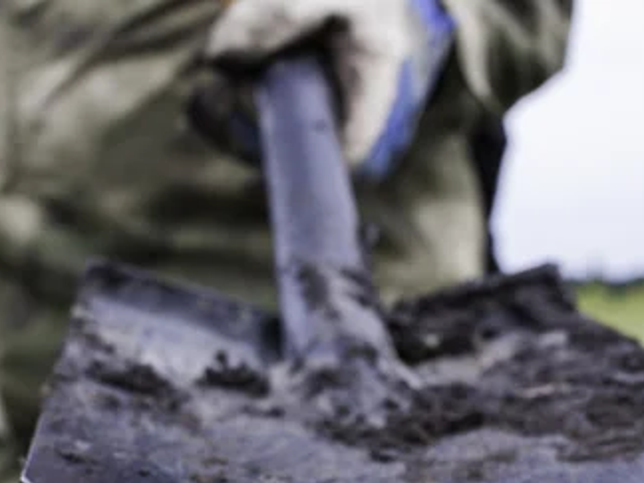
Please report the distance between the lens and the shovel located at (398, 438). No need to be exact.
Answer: Approximately 18 inches.
